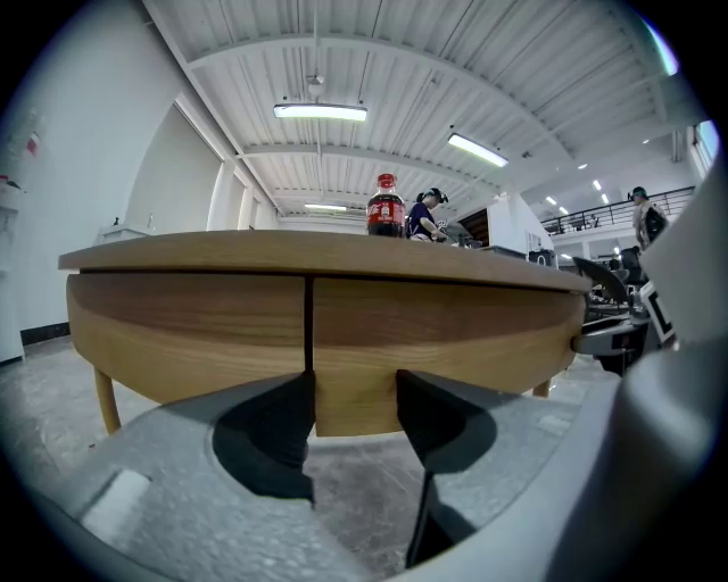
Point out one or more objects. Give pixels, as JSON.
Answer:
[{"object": "drawer", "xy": [455, 342]}]

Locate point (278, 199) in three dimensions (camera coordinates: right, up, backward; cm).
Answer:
(-236.7, 262.1, -444.4)

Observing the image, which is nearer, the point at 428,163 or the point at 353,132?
the point at 353,132

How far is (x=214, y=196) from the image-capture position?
7.263ft

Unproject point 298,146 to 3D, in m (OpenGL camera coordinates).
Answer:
(-1.088, 2.581, -2.481)

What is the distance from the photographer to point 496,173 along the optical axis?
8.789ft

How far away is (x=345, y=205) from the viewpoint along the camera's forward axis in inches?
193.55

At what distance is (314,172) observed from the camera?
3462 mm

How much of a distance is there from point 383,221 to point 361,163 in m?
3.868

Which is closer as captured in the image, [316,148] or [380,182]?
[380,182]

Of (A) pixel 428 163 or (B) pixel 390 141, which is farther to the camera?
(A) pixel 428 163

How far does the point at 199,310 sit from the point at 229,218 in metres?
4.016

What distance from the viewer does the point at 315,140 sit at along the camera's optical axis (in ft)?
8.015

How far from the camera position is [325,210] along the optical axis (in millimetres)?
5149

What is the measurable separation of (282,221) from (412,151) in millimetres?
4286

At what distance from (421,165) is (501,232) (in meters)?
2.605

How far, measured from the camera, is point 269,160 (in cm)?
288.6

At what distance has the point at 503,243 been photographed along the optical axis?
134.72 inches
